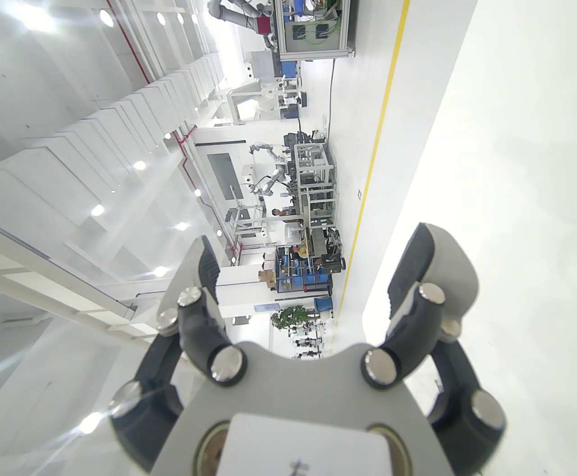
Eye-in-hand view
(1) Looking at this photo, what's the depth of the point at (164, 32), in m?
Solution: Approx. 4.97 metres.
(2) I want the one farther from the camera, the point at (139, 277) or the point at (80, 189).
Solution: The point at (139, 277).
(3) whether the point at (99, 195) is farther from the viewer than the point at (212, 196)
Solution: No.
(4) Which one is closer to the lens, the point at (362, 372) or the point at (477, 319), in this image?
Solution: The point at (362, 372).
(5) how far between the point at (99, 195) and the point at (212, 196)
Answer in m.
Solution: Approx. 3.35 metres.
